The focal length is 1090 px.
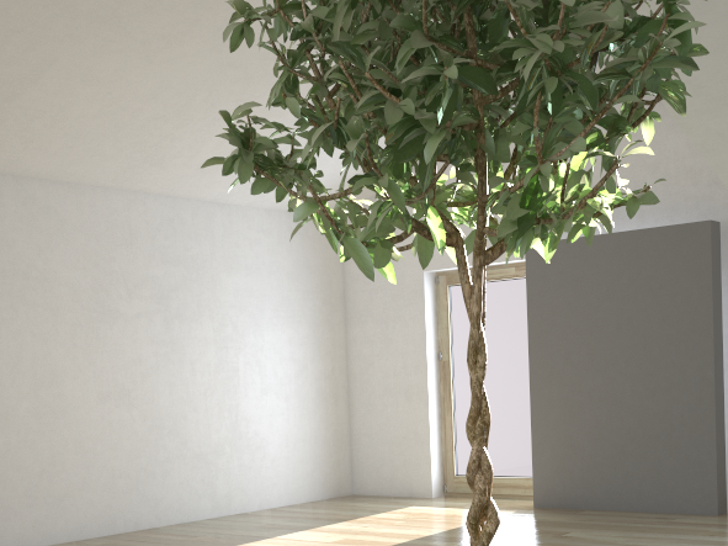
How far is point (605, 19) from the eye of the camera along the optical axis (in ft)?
5.05

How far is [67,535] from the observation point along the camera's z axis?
8181 mm

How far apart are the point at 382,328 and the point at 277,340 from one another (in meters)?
1.11

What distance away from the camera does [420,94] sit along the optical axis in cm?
171

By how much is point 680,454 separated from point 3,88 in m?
5.56

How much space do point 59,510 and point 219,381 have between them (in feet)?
6.51

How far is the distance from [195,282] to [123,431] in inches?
59.2

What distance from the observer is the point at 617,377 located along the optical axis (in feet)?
28.9

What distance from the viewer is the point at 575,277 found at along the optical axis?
9108 mm

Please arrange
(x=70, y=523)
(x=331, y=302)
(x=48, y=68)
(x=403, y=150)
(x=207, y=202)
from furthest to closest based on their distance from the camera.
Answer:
1. (x=331, y=302)
2. (x=207, y=202)
3. (x=70, y=523)
4. (x=48, y=68)
5. (x=403, y=150)

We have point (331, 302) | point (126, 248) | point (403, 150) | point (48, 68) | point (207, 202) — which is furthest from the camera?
point (331, 302)

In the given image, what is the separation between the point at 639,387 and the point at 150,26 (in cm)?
455

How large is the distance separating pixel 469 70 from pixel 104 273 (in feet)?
24.9

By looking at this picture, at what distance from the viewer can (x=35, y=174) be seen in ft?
27.3

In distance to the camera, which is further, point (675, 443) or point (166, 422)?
point (166, 422)

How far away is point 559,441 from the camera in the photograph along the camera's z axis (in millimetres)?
9098

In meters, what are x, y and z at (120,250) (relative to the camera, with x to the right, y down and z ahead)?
(-1.97, -0.17, 8.91)

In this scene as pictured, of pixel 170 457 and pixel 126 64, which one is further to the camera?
pixel 170 457

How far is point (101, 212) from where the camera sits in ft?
28.9

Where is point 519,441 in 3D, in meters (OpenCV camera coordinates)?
(1.43, 1.54, 9.94)

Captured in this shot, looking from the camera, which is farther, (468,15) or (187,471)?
(187,471)

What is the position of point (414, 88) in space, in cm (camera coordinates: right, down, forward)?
(7, -25, 158)

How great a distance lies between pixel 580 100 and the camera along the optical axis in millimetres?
1592
